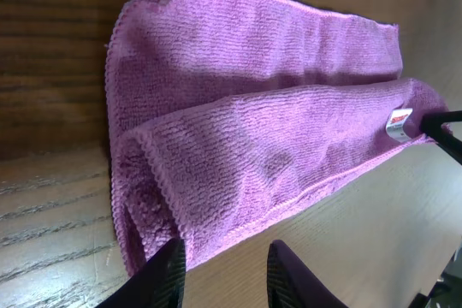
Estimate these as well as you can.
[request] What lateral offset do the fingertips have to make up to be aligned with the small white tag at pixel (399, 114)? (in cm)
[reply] Right: 15.7 centimeters.
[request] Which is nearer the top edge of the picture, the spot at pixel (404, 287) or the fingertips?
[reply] The fingertips.
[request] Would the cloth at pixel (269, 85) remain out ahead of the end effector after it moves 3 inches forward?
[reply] Yes.
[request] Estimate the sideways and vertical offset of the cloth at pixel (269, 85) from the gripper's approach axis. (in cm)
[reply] Right: 2.7 centimeters and up: 3.5 centimeters.
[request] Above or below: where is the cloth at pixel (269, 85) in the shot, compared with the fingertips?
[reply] Above.
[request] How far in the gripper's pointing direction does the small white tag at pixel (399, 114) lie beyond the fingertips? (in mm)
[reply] Approx. 167 millimeters.
